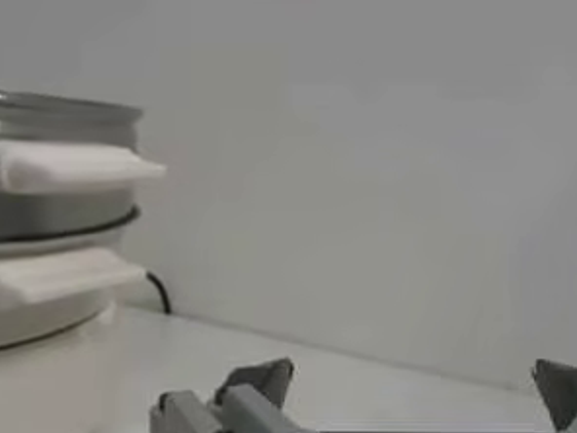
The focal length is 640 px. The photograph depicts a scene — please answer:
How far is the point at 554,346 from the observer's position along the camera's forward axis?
1.808 ft

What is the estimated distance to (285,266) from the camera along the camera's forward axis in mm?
660

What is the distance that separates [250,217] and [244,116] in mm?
103

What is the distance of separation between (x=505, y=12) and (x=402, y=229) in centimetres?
21.7

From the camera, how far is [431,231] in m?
0.590

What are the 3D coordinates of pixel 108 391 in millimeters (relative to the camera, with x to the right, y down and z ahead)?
(-122, 120, 462)

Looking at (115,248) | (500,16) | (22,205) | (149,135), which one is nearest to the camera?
(22,205)

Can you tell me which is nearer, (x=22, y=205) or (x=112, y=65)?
(x=22, y=205)

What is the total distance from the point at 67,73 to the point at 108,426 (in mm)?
437

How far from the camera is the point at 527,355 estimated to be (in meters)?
0.562

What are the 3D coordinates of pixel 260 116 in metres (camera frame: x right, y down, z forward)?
(-0.026, -0.101, 0.657)

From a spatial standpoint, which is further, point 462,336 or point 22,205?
point 462,336

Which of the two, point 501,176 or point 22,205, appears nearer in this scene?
point 22,205

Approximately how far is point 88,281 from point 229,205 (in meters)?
0.330

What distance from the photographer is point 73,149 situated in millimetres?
352

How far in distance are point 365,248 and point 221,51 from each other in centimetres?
25.0

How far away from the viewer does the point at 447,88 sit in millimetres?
572

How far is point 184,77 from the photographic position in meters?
0.692

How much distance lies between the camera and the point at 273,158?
65.4 cm

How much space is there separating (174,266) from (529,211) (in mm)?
381

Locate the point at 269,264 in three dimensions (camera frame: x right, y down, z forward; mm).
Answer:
(-17, 49, 667)

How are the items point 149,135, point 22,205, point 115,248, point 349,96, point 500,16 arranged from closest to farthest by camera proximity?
point 22,205 < point 115,248 < point 500,16 < point 349,96 < point 149,135

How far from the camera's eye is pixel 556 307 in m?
0.546
